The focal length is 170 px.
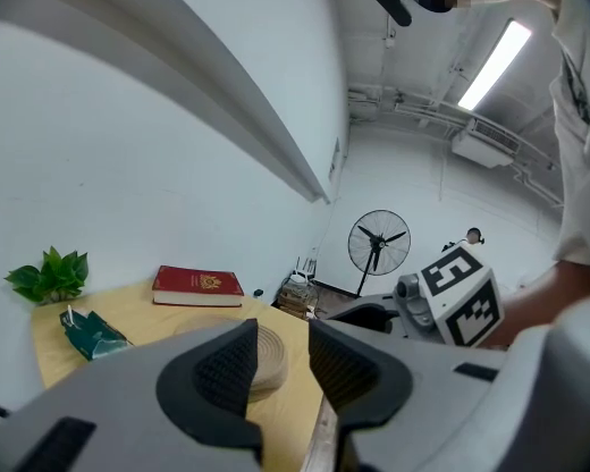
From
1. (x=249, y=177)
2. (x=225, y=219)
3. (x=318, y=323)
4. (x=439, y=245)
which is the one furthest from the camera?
(x=439, y=245)

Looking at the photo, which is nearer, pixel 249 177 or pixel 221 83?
pixel 221 83

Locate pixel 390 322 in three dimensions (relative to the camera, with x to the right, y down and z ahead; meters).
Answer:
(0.105, 0.094, 0.162)

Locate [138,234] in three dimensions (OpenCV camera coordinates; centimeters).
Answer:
(-48.6, -0.6, 41.9)

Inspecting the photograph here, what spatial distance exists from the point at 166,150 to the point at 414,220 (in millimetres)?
3350

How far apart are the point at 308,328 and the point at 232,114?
0.902 meters

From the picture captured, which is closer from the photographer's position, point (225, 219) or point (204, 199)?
point (204, 199)

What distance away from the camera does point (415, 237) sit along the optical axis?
8.728ft

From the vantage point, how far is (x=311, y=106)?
1.009m

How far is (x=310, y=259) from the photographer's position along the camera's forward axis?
269.5 centimetres

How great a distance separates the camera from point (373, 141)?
2.812 m

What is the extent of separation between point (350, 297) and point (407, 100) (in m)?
3.437

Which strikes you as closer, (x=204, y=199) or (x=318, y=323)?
(x=318, y=323)

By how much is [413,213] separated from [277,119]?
2.915m

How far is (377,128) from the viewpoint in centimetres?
277.5

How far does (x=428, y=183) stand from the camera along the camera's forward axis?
2.579m

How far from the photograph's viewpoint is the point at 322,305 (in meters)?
2.602

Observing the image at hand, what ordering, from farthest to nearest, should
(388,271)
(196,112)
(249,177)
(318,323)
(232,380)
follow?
(388,271)
(249,177)
(196,112)
(318,323)
(232,380)

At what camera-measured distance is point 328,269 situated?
3.062 meters

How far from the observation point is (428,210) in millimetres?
2595

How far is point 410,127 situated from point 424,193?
1.258 meters

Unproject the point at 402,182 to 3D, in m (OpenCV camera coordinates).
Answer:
(1.903, -0.952, 2.707)

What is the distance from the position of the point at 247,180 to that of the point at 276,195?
0.393 meters
